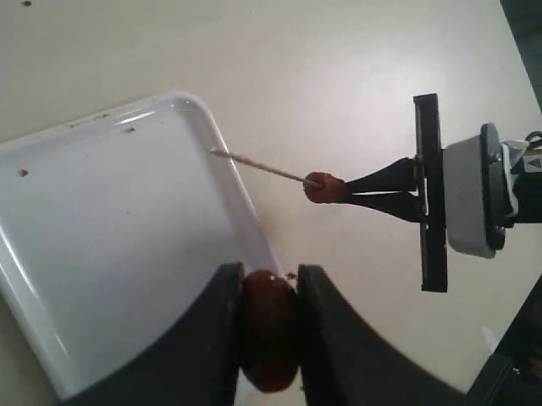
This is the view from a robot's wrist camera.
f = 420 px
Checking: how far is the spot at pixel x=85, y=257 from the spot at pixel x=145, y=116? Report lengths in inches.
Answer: 4.7 in
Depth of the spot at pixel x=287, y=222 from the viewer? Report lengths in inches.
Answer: Looks like 16.2 in.
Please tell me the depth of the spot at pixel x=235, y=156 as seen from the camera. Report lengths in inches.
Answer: About 15.0 in.
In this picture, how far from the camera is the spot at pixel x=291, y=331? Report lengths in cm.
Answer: 10.4 cm.
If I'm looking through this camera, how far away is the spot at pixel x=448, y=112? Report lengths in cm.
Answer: 58.9 cm, roughly.
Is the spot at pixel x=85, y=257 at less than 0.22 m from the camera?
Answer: no
